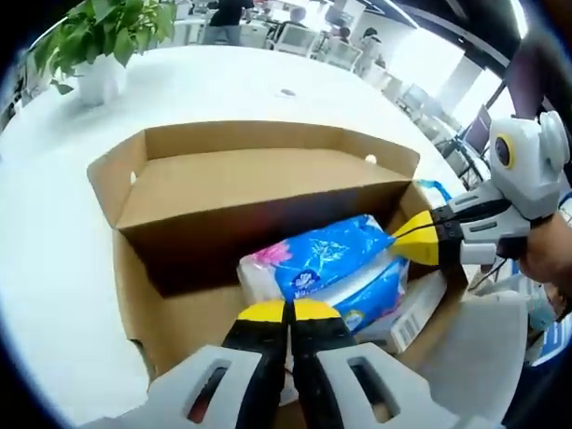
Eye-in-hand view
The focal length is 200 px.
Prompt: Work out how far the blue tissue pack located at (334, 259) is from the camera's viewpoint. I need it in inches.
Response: Around 5.1 in.

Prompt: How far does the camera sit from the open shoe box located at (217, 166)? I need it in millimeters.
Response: The camera is 178 mm from the open shoe box located at (217, 166).

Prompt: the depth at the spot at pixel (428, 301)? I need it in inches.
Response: Its depth is about 5.8 in.

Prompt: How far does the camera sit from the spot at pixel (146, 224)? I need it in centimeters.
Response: The spot at pixel (146, 224) sits about 9.2 cm away.

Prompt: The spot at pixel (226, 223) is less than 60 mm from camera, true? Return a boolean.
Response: False

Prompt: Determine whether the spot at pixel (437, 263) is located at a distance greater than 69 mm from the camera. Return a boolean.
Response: True

